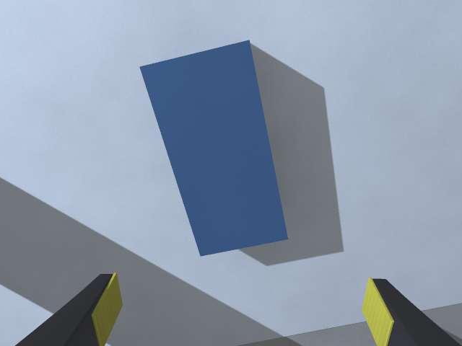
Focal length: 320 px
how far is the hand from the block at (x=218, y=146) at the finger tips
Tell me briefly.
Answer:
Roughly 6.4 cm.
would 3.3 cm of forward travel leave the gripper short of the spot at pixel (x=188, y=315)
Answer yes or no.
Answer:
yes
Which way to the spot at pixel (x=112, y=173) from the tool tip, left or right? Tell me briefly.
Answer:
Should be left.
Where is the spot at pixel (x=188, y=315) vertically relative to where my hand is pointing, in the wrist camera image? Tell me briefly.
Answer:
Estimate: 9.6 cm down.
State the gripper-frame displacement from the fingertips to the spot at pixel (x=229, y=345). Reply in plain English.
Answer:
0.8 cm left, 12.3 cm down and 7.8 cm forward, relative to the hand.
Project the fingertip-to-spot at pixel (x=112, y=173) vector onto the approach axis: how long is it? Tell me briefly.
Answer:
About 8.0 cm, forward only.
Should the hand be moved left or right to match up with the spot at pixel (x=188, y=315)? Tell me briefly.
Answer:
left
